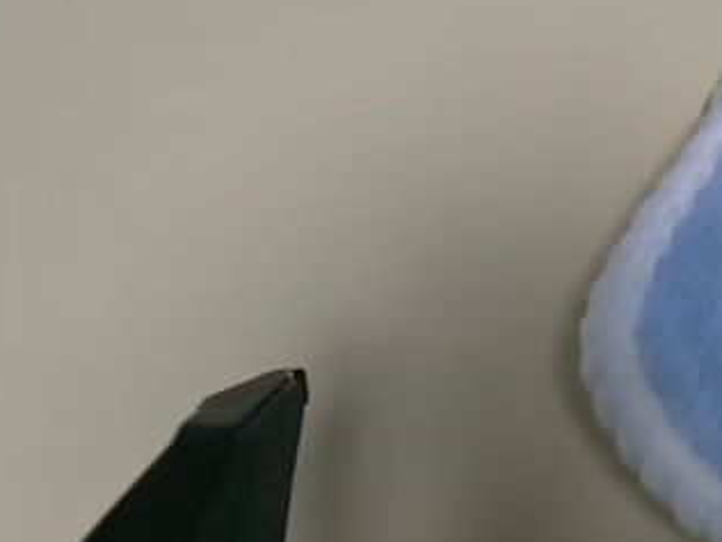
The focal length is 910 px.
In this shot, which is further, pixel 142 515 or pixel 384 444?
pixel 384 444

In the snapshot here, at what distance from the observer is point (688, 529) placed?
0.149m

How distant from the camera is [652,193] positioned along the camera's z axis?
162mm

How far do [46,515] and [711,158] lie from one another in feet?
0.493

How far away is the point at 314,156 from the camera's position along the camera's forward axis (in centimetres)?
19.1

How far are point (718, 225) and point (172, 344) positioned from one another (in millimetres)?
111

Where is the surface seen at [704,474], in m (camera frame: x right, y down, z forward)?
(0.060, 0.036, 0.150)

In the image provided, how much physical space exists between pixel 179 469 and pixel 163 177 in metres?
0.120

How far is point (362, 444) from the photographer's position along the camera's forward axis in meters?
0.175

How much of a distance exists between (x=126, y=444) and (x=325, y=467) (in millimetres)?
43

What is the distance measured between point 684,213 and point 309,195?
7.5 centimetres

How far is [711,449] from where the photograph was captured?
15.1 centimetres

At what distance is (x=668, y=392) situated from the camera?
0.155m

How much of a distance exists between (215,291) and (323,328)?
0.082 ft

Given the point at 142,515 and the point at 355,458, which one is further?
the point at 355,458

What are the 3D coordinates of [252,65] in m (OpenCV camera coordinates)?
(-0.023, -0.044, 0.201)

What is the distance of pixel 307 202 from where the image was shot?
189mm

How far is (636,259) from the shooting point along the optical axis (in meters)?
0.161

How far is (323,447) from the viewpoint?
0.580ft

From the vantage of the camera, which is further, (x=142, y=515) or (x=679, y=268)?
(x=679, y=268)

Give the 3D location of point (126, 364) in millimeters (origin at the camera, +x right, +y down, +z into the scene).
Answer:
(-48, 20, 194)
